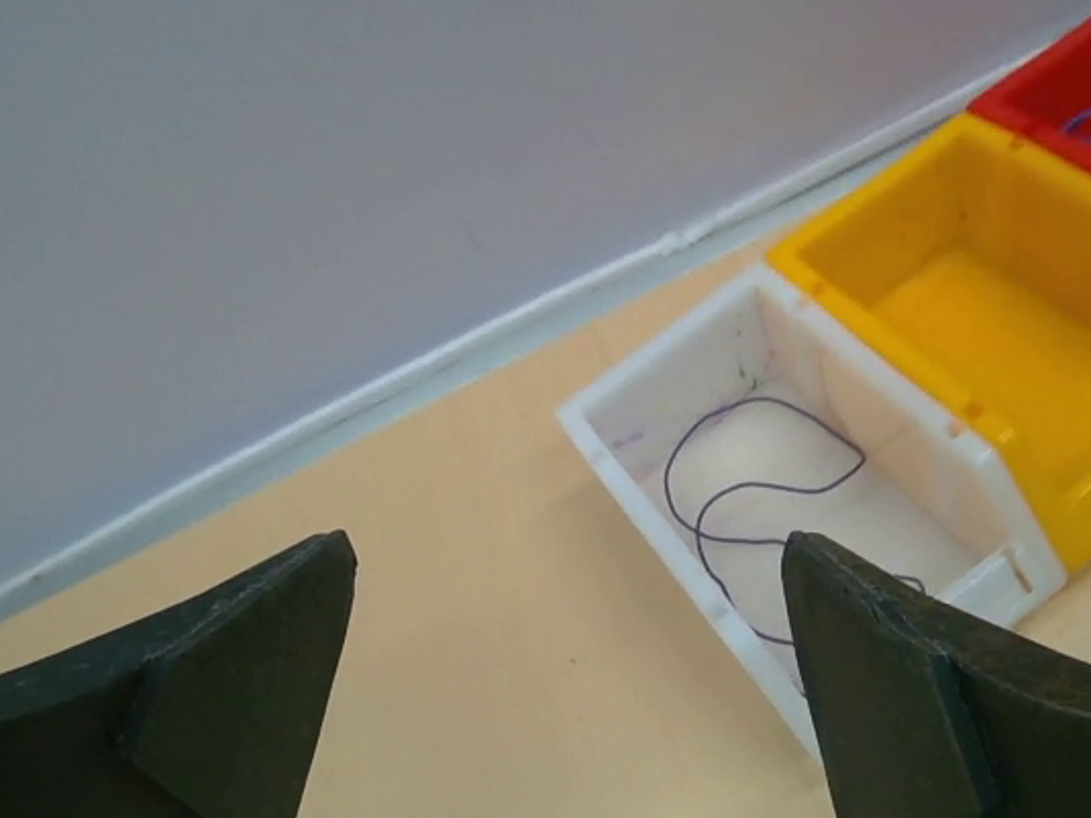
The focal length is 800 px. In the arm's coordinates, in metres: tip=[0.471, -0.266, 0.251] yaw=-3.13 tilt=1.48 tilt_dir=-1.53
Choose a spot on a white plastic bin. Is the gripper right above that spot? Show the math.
White plastic bin: pixel (932, 508)
Spot straight below the gripper: (757, 790)
Offset right in the image ≈ 0.092 m
Offset up in the image ≈ 0.107 m
Image right, in the arm's axes = (cos(yaw), sin(yaw)) = (cos(-3.13), sin(-3.13)) = (-1.000, -0.012)
Image up, in the arm's axes = (-sin(yaw), cos(yaw)) = (0.012, -1.000)
Move = offset right * image right + offset up * image up = 0.092 * (-1.000, -0.012) + 0.107 * (0.012, -1.000) = (-0.091, -0.108) m
Target = tip + move = (0.471, -0.266) + (-0.091, -0.108) = (0.380, -0.374) m
Distance to move = sqrt((-0.091)^2 + (-0.108)^2) = 0.141 m
Lined up (within 0.02 m)? 0.141 >= 0.02, so no
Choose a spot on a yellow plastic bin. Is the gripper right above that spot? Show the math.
Yellow plastic bin: pixel (1069, 315)
Spot straight below the gripper: (757, 790)
Offset right in the image ≈ 0.177 m
Offset up in the image ≈ 0.202 m
Image right, in the arm's axes = (cos(yaw), sin(yaw)) = (cos(-3.13), sin(-3.13)) = (-1.000, -0.012)
Image up, in the arm's axes = (-sin(yaw), cos(yaw)) = (0.012, -1.000)
Move = offset right * image right + offset up * image up = 0.177 * (-1.000, -0.012) + 0.202 * (0.012, -1.000) = (-0.175, -0.204) m
Target = tip + move = (0.471, -0.266) + (-0.175, -0.204) = (0.296, -0.470) m
Distance to move = sqrt((-0.175)^2 + (-0.204)^2) = 0.269 m
Lined up (within 0.02 m)? 0.269 >= 0.02, so no
